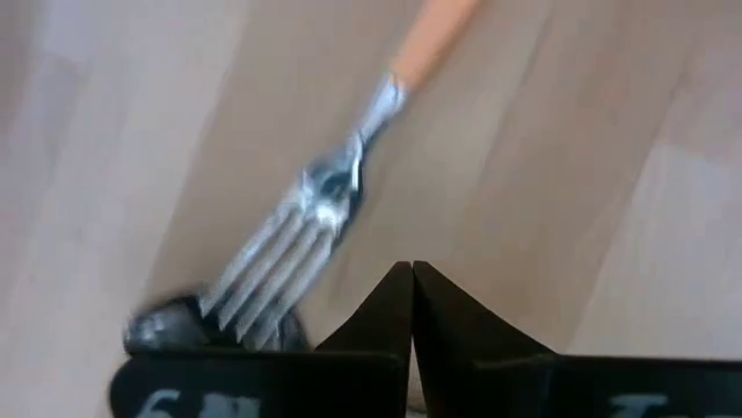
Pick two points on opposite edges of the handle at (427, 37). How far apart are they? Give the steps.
Real span ~ 1.4 cm
Opposite edges: (412, 28), (446, 48)
Apparent span = sqrt((446 - 412)**2 + (48 - 28)**2) = 39 px
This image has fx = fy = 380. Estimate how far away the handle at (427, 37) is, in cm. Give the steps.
Depth = focal length * real span / apparent span = 380 * 1.4 / 39 = 13.6 cm
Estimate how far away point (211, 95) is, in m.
0.13
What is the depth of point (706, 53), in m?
0.12
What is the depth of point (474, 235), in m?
0.13
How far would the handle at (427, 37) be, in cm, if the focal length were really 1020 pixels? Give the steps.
Depth = focal length * real span / apparent span = 1020 * 1.4 / 39 = 36.6 cm
